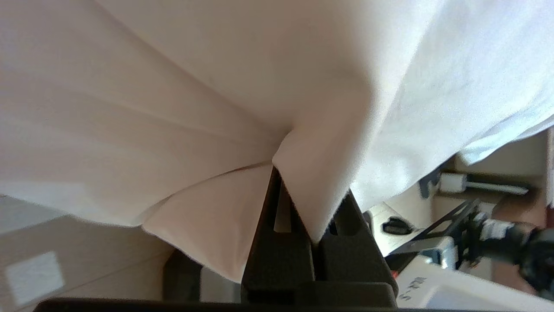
Measured from the camera, the spot at pixel 404,248 sits behind the spot at pixel 406,287 by 112 millimeters.
Measured from the camera, the spot at pixel 149,276 sits behind the spot at pixel 1,262 by 159 millimeters.
From the viewpoint of this photo, the spot at pixel 177,294 is 545 millimeters away.
Looking through the camera, the spot at pixel 111,258 is about 587 millimeters away.
The camera's distance to the spot at pixel 186,265 comes out to 521 millimeters.
